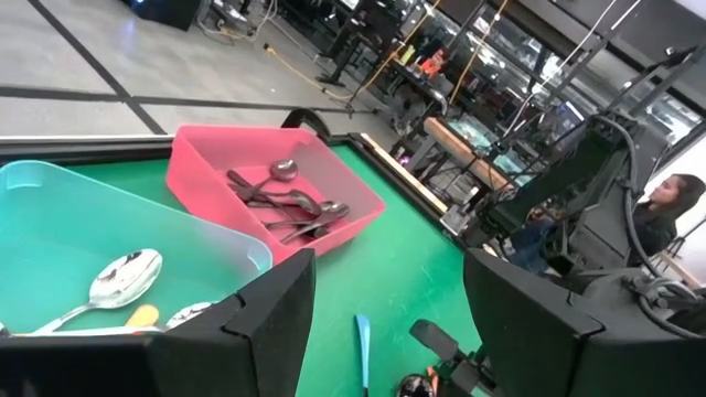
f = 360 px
Where along the depth axis is point 157,116, counting from the camera?
A. 0.9 meters
B. 1.8 meters
C. 3.6 meters
B.
At what distance from the camera does point 267,18 appear?
A. 1.4 meters
B. 2.5 meters
C. 4.6 meters
D. 8.4 meters
C.
At what distance from the camera does point 320,46 appear?
A. 8.2 meters
B. 4.9 meters
C. 13.8 meters
B.
Need depth of point 417,113 from the camera.
A. 1.8 meters
B. 4.0 meters
B.
Could you tell me how far apart point 234,304 and point 267,18 really are?
A. 5.3 meters
B. 1.4 meters
C. 10.1 meters
D. 2.7 meters
A.
How far from the camera would you say point 665,330 is (metres)? A rough figure will do.
0.3 meters.
0.2 meters: is point 234,304 farther than that from the camera?
A. No
B. Yes
A.
